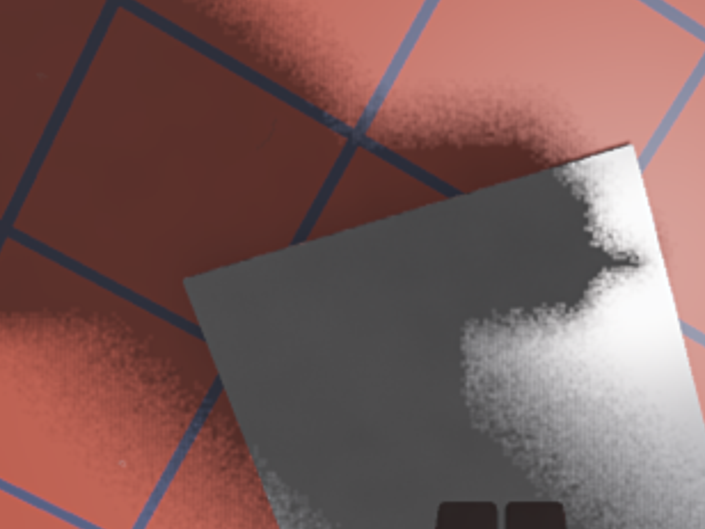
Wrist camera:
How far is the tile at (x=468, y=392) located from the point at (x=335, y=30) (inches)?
I get 2.9 inches.
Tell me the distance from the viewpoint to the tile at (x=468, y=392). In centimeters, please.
Roughly 18.2 centimeters from the viewpoint.
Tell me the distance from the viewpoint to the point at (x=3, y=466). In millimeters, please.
Approximately 199 millimeters.
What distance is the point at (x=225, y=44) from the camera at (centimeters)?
17.5 centimeters or so.
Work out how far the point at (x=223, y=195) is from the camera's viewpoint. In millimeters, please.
181 millimeters, roughly.
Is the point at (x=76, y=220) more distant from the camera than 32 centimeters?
No
